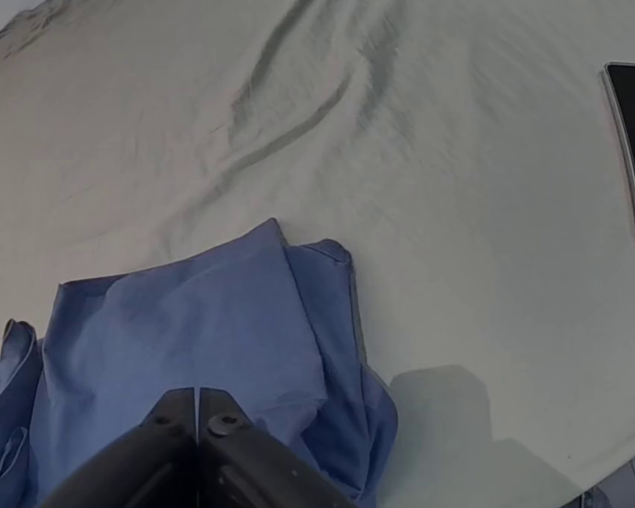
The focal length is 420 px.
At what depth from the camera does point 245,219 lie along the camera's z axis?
304mm

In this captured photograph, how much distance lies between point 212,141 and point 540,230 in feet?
0.888

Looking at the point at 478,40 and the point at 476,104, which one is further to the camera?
the point at 478,40

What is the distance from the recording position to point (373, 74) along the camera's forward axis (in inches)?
13.69

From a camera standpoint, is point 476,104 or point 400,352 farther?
point 476,104

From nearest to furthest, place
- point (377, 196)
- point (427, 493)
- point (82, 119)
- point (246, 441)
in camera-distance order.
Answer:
point (246, 441)
point (427, 493)
point (377, 196)
point (82, 119)

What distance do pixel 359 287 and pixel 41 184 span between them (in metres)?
0.384

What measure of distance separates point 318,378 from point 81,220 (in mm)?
287

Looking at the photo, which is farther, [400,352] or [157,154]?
[157,154]

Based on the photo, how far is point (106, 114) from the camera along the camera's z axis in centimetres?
44.3

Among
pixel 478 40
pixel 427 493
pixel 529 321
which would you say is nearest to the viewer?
pixel 427 493

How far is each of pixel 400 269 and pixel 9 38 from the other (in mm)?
1293

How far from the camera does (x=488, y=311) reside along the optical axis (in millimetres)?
230

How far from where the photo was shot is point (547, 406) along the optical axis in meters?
0.197

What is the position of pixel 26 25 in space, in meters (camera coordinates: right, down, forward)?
(-0.813, -0.668, 0.896)

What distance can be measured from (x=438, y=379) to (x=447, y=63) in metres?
0.255

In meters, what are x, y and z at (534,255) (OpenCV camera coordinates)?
(0.130, 0.004, 0.238)

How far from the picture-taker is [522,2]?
1.139 feet

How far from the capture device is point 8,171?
1.493 ft

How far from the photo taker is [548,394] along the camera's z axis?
200 millimetres

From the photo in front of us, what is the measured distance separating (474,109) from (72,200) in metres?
0.379

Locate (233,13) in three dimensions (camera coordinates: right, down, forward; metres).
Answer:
(-0.095, -0.309, 0.480)

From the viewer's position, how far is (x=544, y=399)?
0.653 ft
